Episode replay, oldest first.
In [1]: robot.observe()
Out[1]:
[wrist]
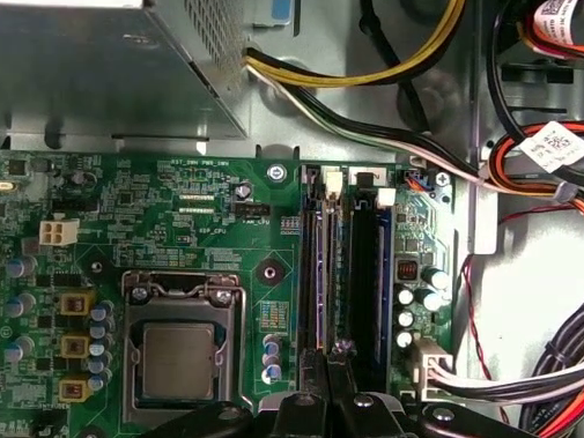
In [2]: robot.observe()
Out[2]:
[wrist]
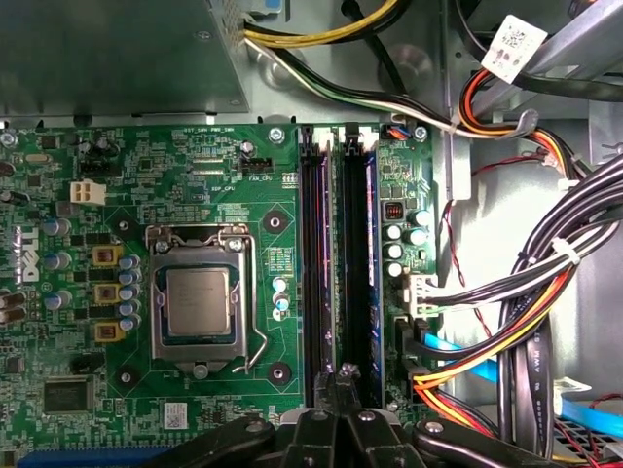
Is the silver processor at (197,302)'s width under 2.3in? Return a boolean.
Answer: True
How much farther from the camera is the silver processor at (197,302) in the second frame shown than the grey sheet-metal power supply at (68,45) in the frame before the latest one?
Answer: 4in
